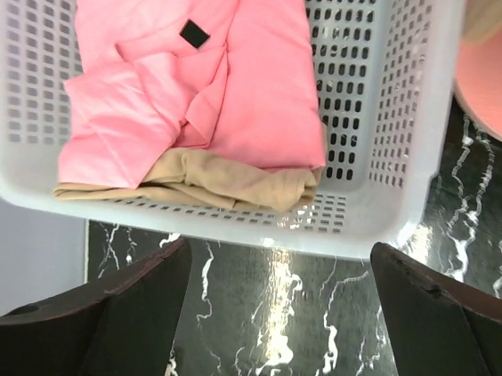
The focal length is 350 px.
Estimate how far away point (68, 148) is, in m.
0.279
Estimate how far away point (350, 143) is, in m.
0.325
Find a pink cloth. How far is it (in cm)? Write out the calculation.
Position in the image: (236, 98)
Edge pixels: (66, 88), (314, 88)
Apparent span = 314 − 66 = 248 px
Physical span ≈ 20.5 cm
Distance = focal length × physical span / apparent span = 350 × 20.5 / 248 = 28.9 cm
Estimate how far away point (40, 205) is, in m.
0.281
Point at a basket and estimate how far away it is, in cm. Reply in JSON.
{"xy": [386, 41], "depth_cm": 29.5}
